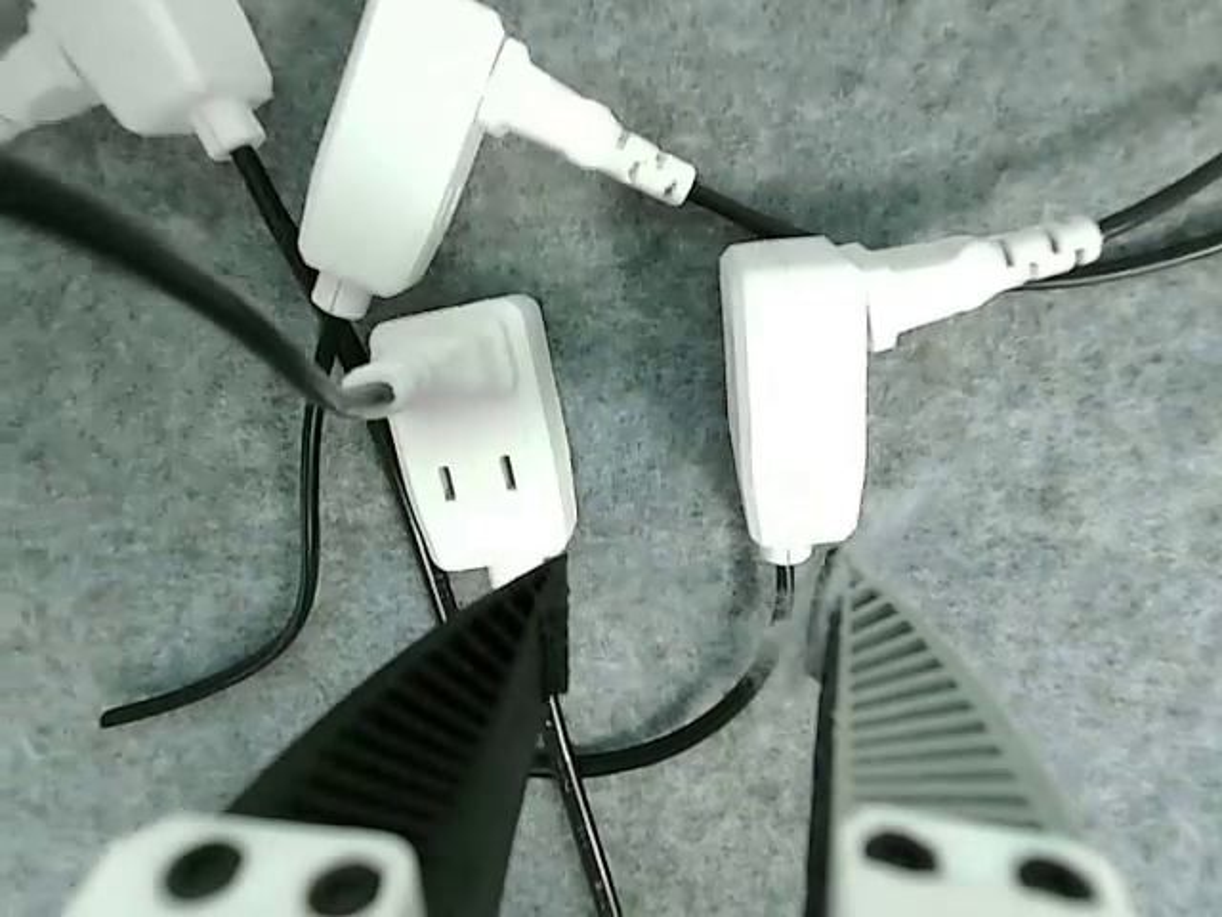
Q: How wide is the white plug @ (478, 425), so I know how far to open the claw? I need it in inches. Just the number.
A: 1.2
